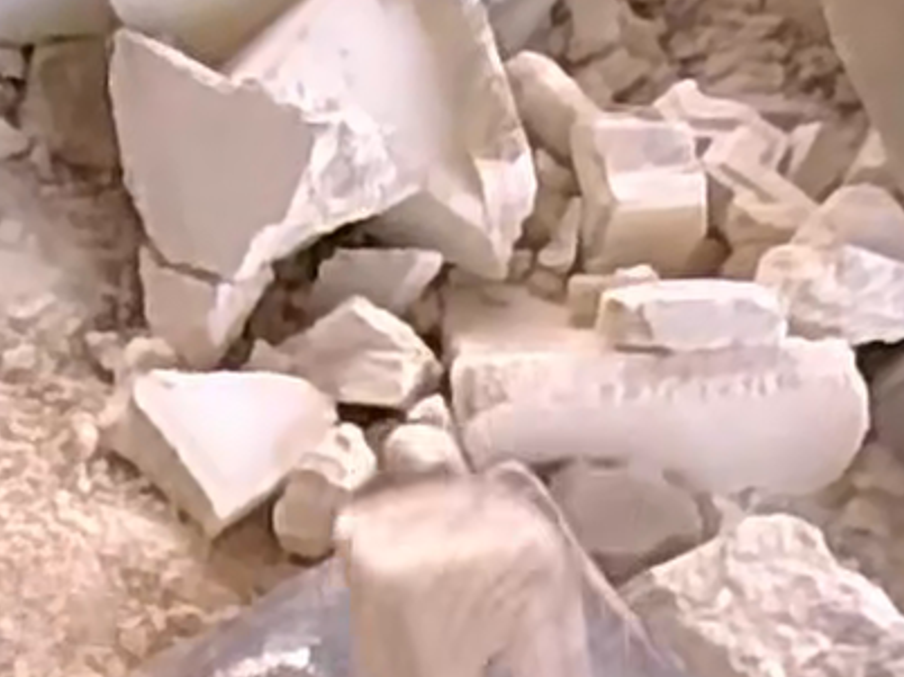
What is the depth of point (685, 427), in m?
0.733
